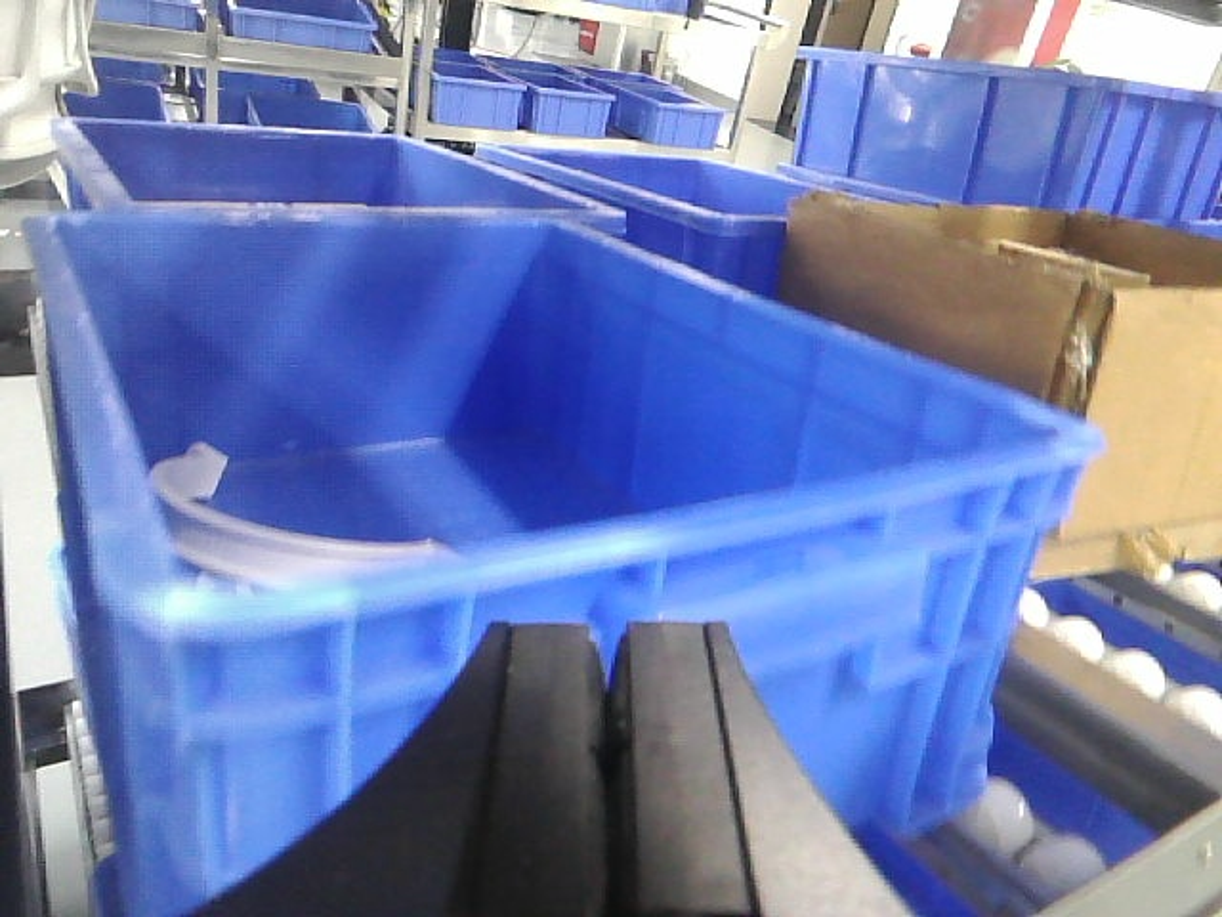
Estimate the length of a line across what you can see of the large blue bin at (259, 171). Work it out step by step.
Actual size ~ 35.6 cm
Edges: (64, 161), (556, 187)
Size in pixels = sqrt((556 - 64)**2 + (187 - 161)**2) = 493 px
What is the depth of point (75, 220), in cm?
51.7
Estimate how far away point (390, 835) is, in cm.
7.6
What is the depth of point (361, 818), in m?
0.079
